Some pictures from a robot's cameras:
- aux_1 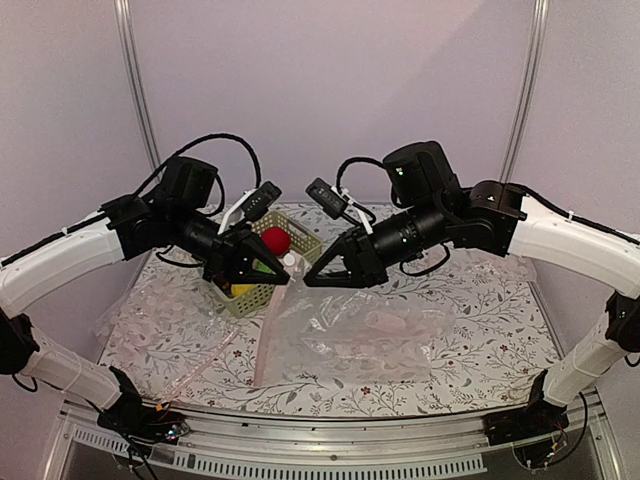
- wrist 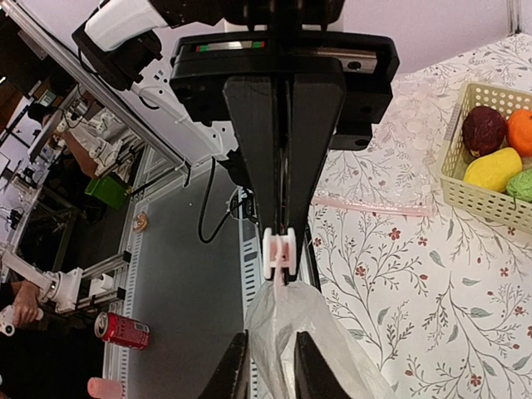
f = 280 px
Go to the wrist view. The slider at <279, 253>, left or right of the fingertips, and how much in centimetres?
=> Approximately 0.3 centimeters to the right.
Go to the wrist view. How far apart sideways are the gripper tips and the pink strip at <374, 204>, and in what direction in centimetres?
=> My estimate is 17.6 centimeters to the right.
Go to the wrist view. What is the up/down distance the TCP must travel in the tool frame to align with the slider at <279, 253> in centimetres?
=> Go 3.0 centimeters up.
